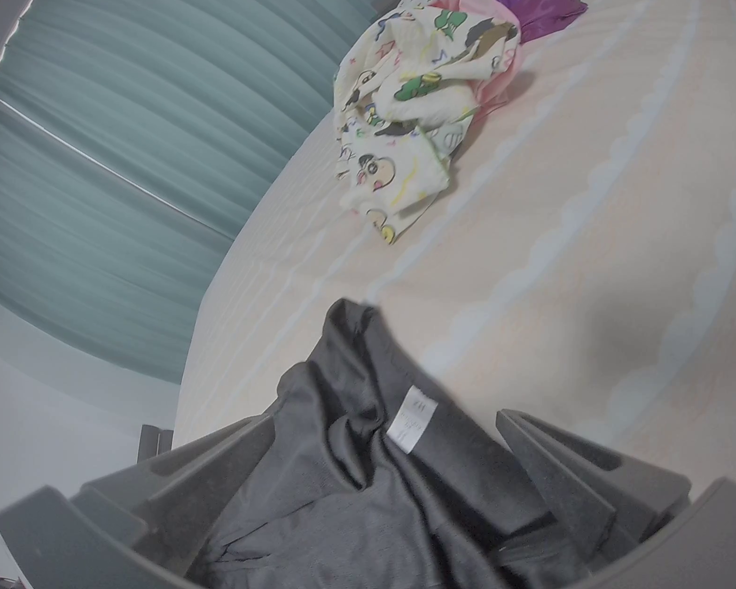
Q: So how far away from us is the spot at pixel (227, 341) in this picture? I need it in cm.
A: 45.5
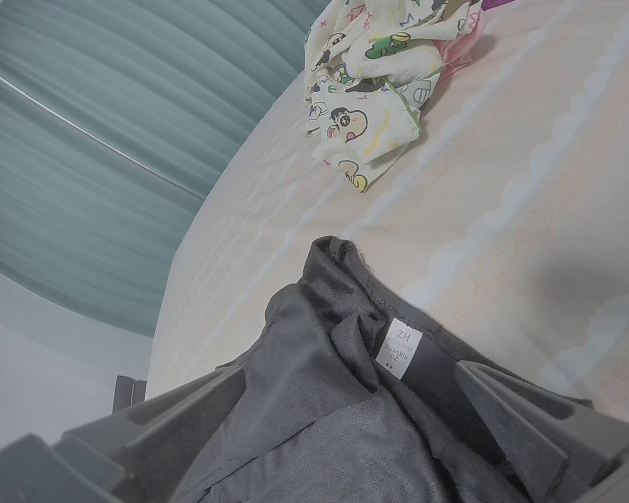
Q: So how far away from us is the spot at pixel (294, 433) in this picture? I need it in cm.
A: 12.7
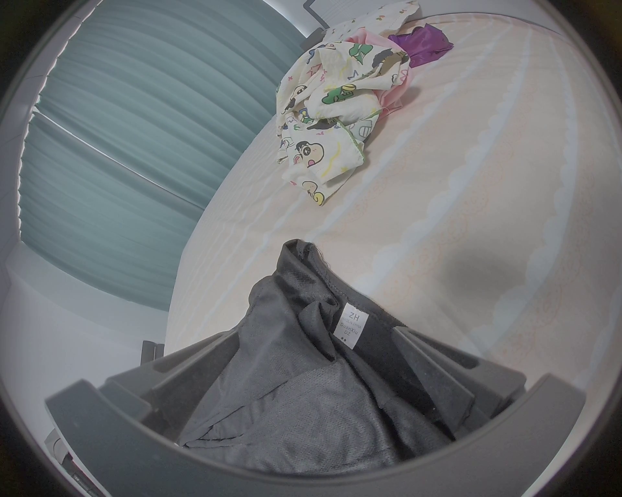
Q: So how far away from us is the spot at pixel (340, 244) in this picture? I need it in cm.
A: 14.8
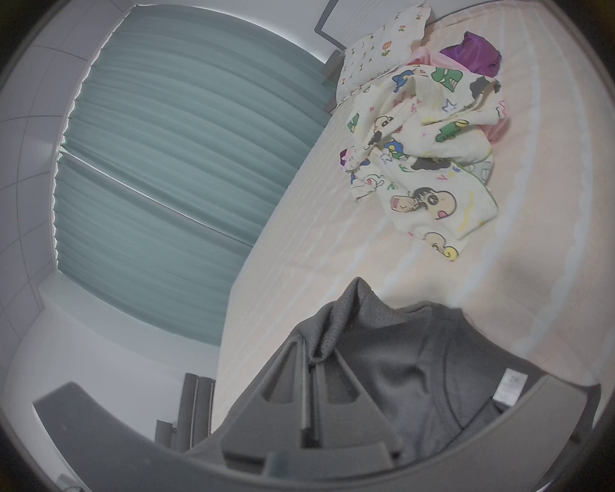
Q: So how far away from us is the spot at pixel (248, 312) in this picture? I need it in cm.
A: 63.4
